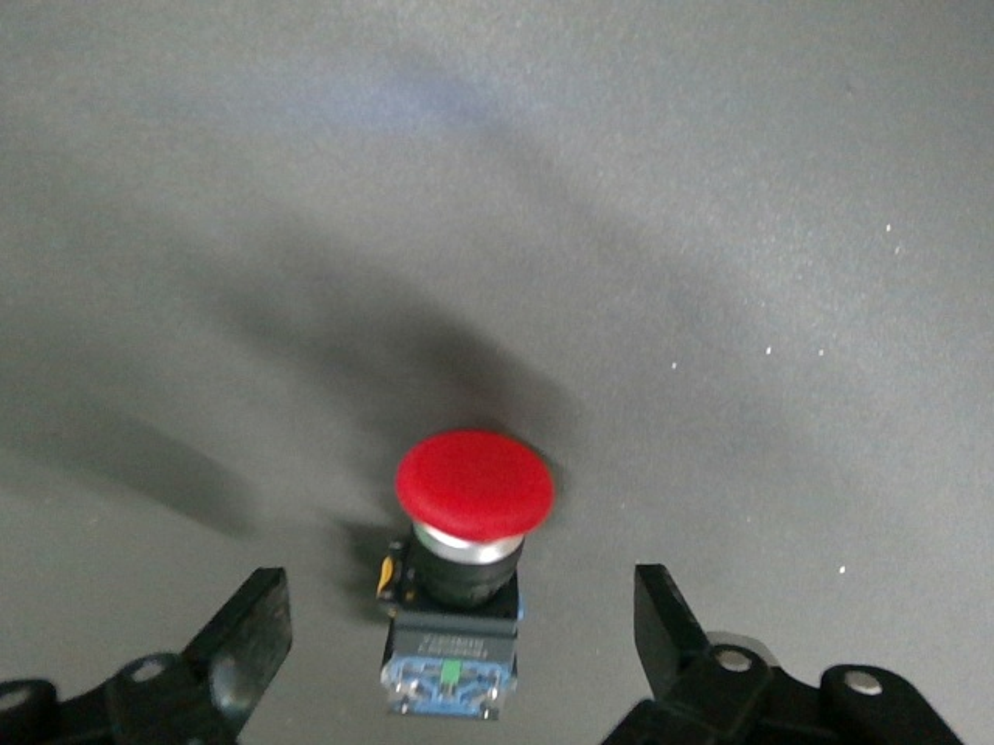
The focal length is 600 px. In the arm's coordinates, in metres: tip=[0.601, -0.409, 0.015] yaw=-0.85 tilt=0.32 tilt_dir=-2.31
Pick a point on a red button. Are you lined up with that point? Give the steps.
Red button: pixel (466, 545)
Where the gripper would land: (464, 606)
Offset right in the picture: about 0.002 m
Offset up in the picture: about 0.028 m
Picture right, in the arm's axes = (cos(yaw), sin(yaw)) = (cos(-0.85), sin(-0.85)) = (0.660, -0.751)
Picture up, in the arm's axes = (-sin(yaw), cos(yaw)) = (0.751, 0.660)
Move = offset right * picture right + offset up * picture up = 0.002 * (0.660, -0.751) + 0.028 * (0.751, 0.660) = (0.022, 0.017) m
New position = tip + move = (0.601, -0.409) + (0.022, 0.017) = (0.623, -0.392) m
Length of the move = sqrt(0.022^2 + 0.017^2) = 0.028 m
Lined up (within 0.02 m)? 0.028 >= 0.02, so no
